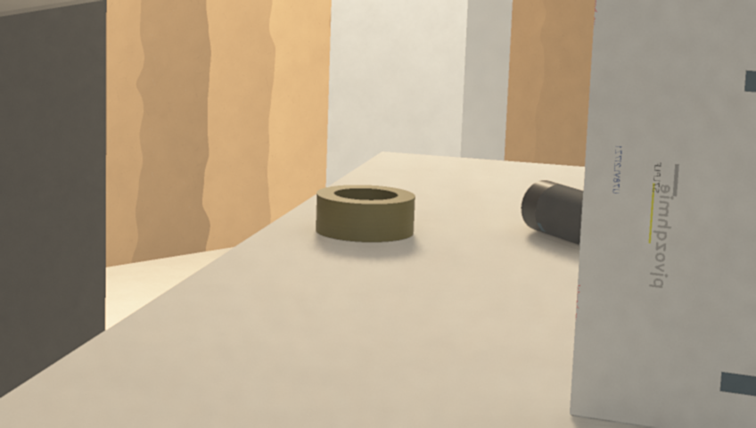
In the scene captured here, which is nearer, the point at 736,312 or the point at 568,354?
the point at 736,312

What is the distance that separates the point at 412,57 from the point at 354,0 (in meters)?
0.126

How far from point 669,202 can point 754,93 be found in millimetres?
44

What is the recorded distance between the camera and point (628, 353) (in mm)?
535

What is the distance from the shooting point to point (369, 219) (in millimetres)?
791

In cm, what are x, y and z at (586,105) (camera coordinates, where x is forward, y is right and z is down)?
(477.4, 60.3, -31.4)

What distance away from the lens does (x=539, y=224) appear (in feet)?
2.677

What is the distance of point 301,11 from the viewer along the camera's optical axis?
3.974m

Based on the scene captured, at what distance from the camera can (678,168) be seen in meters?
0.518

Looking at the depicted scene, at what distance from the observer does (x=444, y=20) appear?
2517mm

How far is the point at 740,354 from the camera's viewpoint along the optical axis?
0.522 meters

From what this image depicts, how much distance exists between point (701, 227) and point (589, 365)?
59 millimetres

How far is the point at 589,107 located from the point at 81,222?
1496 millimetres

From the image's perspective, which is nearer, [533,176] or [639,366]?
[639,366]

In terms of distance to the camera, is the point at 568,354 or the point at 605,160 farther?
the point at 568,354

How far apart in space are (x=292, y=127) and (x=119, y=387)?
347.2cm

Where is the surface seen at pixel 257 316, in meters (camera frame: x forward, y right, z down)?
(0.654, -0.048, 0.041)

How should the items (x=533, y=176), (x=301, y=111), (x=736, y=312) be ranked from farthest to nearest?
(x=301, y=111)
(x=533, y=176)
(x=736, y=312)

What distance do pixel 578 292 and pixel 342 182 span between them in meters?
0.420

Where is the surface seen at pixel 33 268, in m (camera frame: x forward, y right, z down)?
(1.840, -0.385, 0.061)

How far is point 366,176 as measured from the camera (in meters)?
0.966

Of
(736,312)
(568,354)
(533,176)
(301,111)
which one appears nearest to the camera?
(736,312)

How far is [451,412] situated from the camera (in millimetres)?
546
